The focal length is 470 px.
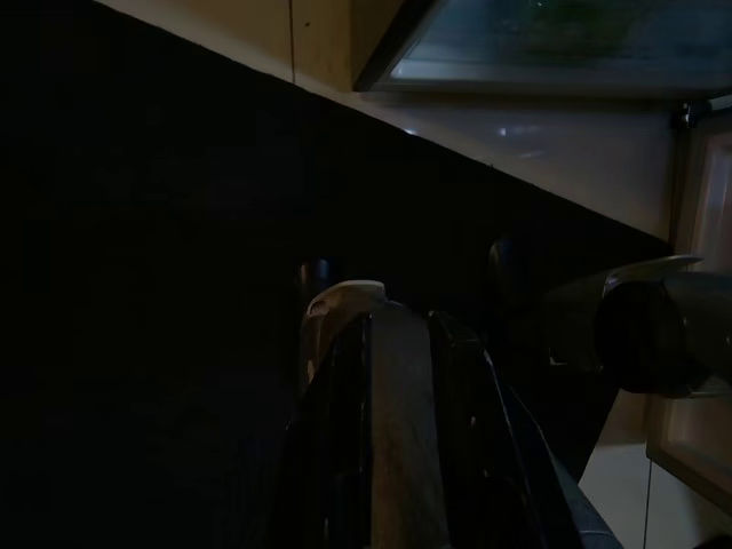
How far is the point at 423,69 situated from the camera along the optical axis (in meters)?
0.562

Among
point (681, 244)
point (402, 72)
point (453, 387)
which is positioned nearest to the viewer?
point (453, 387)

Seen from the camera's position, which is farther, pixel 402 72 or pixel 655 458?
pixel 655 458

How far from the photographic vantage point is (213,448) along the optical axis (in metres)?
0.655

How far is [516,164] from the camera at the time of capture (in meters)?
0.712

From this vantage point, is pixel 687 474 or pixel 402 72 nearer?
pixel 402 72

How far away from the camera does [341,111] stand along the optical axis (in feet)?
2.119

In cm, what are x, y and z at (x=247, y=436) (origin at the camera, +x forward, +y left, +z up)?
(66.4, 17.8, -24.1)

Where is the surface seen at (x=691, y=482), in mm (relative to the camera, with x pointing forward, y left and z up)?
(770, -538, -358)

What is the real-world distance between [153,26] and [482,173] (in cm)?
48.8

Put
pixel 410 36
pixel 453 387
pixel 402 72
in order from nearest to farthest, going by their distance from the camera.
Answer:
1. pixel 453 387
2. pixel 410 36
3. pixel 402 72

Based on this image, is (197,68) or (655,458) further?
(655,458)

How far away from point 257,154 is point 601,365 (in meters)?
0.486

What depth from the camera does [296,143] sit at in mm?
638

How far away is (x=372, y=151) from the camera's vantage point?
0.660 metres

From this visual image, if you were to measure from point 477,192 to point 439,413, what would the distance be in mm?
642

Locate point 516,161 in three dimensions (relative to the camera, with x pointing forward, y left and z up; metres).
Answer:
(0.712, -0.224, 0.166)

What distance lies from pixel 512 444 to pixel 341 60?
0.653 metres

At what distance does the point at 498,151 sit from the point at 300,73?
31.1 centimetres

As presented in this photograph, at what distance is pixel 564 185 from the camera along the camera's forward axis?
28.94 inches

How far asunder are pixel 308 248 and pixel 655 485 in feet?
2.446

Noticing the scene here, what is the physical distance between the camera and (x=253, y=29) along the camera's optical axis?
614 millimetres

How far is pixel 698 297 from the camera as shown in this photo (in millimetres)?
327
